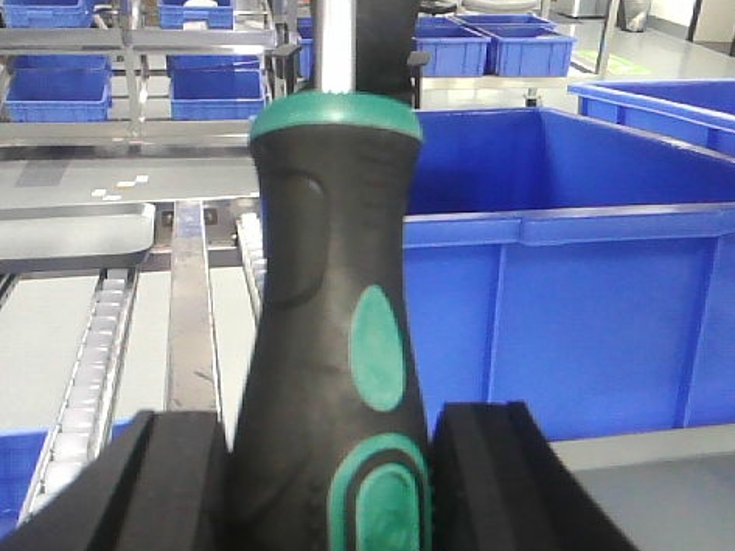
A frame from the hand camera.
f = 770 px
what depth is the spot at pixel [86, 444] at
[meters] 0.516 m
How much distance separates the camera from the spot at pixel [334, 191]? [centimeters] 10.6 cm
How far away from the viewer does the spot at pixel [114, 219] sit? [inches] 40.0 in
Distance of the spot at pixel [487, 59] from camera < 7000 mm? yes
